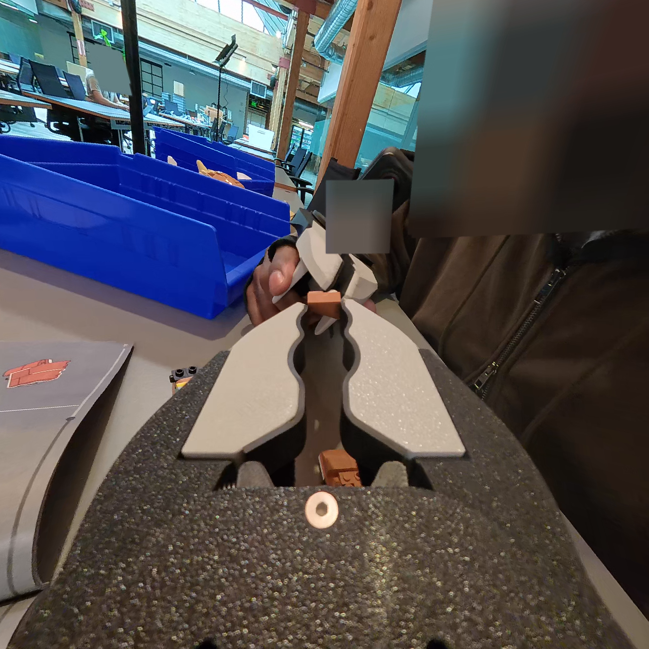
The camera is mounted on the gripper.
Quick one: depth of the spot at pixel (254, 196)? 40.3 centimetres.
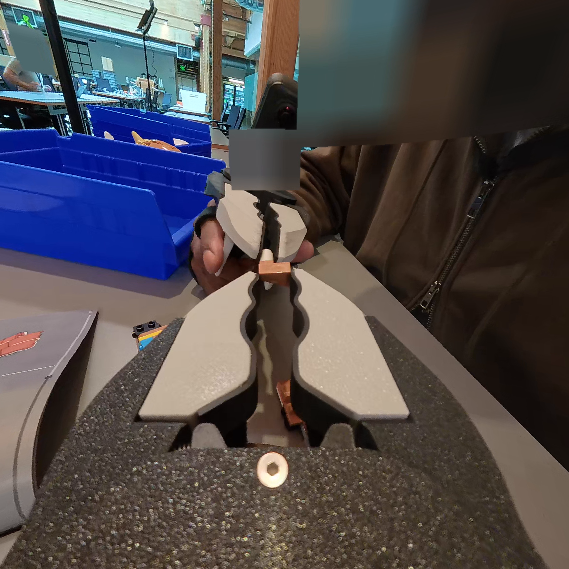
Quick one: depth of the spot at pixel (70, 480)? 4.9 centimetres.
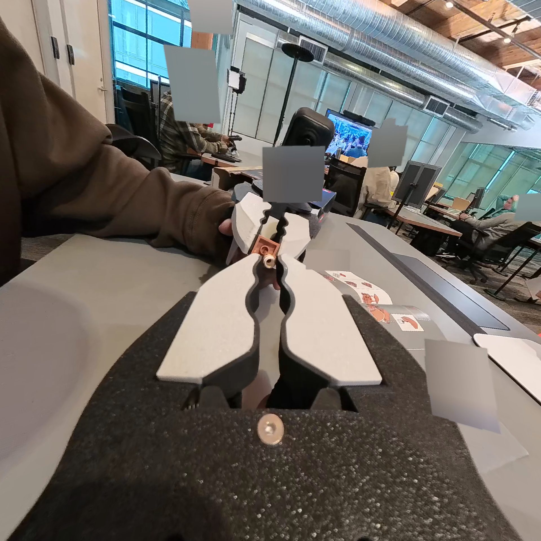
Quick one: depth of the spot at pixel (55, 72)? 213.8 centimetres.
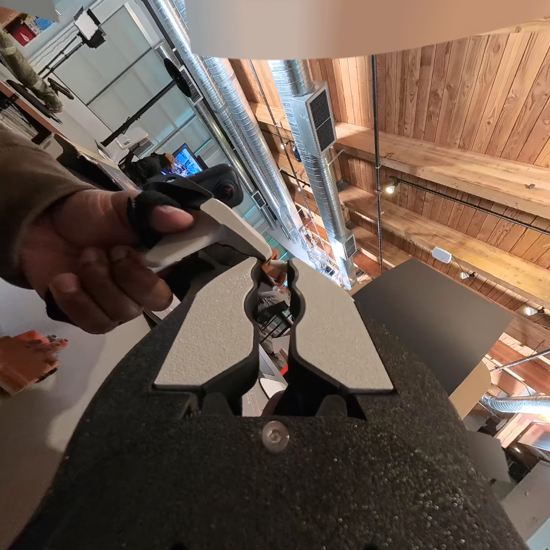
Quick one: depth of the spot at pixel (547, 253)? 257.2 centimetres.
